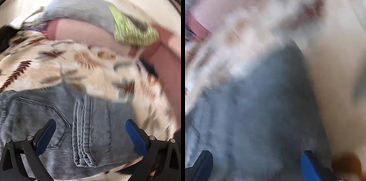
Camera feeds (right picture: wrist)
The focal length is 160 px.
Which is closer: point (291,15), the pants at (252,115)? The pants at (252,115) is closer to the camera.
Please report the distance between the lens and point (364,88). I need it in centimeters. It's about 12.7 centimeters away.
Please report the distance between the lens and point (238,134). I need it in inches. Around 6.9 inches.
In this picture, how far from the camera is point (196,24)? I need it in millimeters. Looks like 664 millimeters.
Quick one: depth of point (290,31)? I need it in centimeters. Its depth is about 25.2 centimeters.
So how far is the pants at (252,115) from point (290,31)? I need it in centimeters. I get 16.0 centimeters.
